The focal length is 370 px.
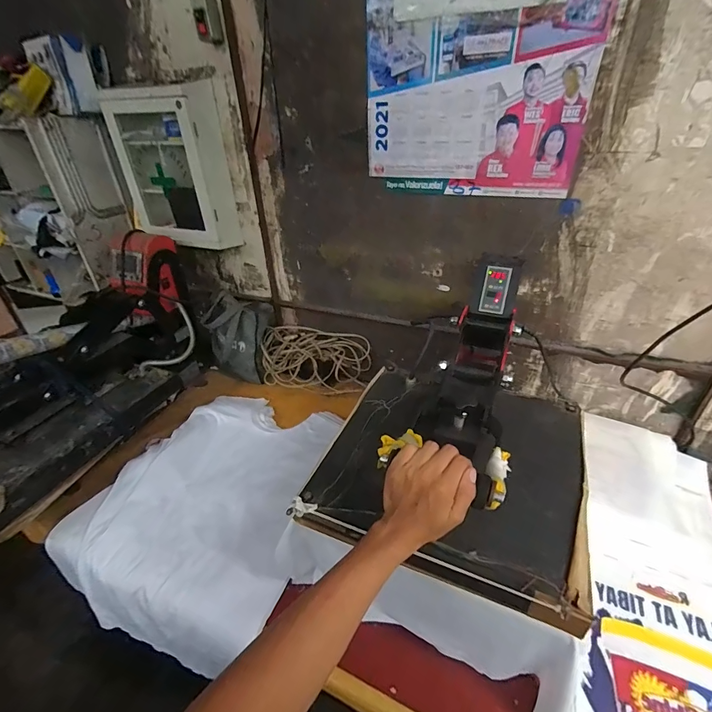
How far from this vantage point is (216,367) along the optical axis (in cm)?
139.7

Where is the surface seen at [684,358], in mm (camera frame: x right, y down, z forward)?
(776, 6, 870)

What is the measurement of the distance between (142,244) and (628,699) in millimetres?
1433

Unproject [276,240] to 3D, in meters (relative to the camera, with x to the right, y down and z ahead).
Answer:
(-0.249, -0.360, 1.148)

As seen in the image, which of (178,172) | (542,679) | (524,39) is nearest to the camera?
(542,679)

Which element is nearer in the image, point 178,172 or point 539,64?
point 539,64

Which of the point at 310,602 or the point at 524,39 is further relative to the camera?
the point at 524,39

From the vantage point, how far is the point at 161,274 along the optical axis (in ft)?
3.52

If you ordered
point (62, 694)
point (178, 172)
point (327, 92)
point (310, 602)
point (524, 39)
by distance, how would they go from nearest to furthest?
point (310, 602), point (524, 39), point (327, 92), point (178, 172), point (62, 694)

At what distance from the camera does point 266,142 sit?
991 millimetres

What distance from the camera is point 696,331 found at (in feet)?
2.73

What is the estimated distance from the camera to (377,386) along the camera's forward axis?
0.98 m

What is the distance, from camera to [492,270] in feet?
2.54

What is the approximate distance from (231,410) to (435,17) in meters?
1.05

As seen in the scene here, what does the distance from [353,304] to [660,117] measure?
80.7 cm

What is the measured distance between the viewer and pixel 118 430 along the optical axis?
36.35 inches

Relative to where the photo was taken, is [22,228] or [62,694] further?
[62,694]

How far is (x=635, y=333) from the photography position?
2.901ft

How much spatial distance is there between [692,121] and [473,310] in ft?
1.65

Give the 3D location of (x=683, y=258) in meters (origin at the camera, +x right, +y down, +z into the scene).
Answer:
(0.693, -0.206, 0.779)

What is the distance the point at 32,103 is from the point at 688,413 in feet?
6.20

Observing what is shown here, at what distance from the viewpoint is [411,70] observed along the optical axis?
0.79 meters

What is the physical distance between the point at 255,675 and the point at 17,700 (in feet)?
6.32
